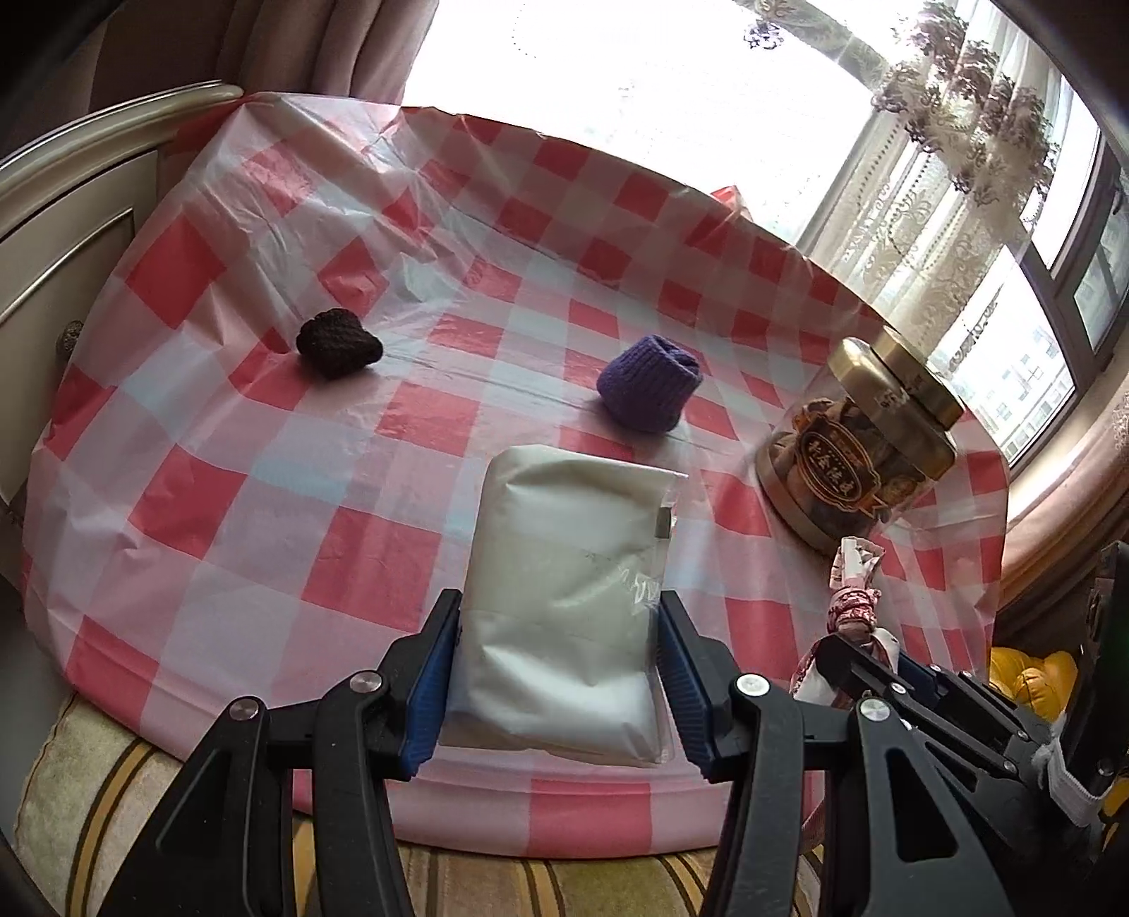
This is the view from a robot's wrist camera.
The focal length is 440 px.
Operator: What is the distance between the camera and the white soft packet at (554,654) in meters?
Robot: Approximately 0.094 metres.
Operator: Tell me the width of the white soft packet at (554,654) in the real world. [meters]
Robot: Approximately 0.048 metres.
